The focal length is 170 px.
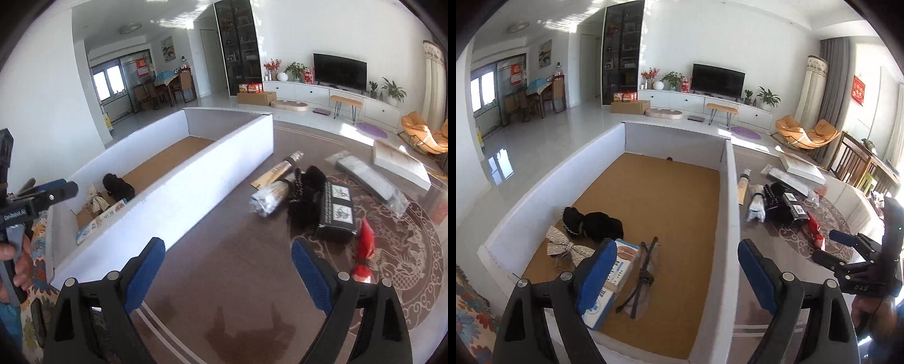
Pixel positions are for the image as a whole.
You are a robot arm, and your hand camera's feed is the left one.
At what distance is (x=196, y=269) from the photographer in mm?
207

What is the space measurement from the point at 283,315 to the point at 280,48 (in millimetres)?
3398

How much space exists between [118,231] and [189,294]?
0.368 ft

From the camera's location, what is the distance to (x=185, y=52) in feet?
10.803

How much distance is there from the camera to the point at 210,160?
0.775ft

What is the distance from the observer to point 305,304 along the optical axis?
0.149 m

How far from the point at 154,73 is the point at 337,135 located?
5.907 metres

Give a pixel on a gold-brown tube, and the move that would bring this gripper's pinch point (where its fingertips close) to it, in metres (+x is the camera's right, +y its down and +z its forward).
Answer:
(283, 168), offset (0.109, -0.082, 0.190)

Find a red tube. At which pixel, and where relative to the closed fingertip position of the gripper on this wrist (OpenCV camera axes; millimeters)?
(366,247), offset (187, 38, 38)

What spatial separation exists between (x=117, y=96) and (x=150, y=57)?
66.13 inches

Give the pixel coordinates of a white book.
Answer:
(401, 165)

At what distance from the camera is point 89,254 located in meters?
0.137

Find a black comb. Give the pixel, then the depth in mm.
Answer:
(305, 193), 230 mm

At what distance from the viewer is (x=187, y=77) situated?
350.9 centimetres

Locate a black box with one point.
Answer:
(337, 209)

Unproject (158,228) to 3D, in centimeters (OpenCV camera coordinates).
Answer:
(-8.7, 4.6, 20.5)

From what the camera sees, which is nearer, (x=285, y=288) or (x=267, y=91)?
(x=285, y=288)

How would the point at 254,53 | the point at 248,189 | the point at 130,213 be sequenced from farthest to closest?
the point at 254,53 → the point at 248,189 → the point at 130,213

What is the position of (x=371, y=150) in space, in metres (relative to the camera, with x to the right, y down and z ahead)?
(0.422, -0.123, 0.358)

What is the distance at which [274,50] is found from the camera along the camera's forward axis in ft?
7.179

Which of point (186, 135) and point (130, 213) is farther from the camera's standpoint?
point (186, 135)

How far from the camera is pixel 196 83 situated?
378.1cm
